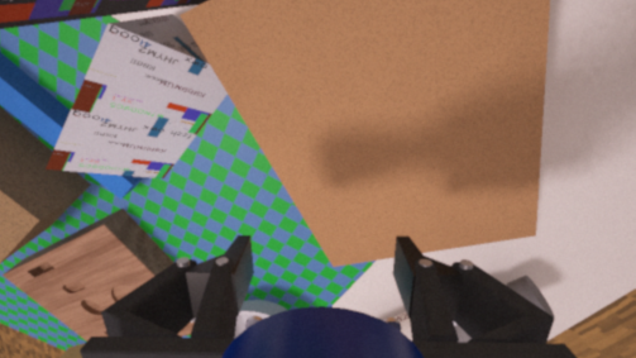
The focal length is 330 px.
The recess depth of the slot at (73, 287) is 0.003 m.
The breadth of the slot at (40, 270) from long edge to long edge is 0.009 m.
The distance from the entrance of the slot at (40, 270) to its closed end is 0.010 m.
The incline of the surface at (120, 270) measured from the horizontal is 0°.
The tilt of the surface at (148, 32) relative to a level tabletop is 89°.
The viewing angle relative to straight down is 31°.
